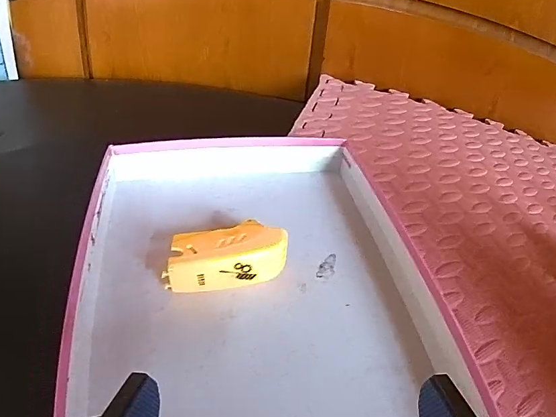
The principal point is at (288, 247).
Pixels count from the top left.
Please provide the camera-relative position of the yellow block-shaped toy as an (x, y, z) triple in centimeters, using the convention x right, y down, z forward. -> (-2.2, -0.7, 22.2)
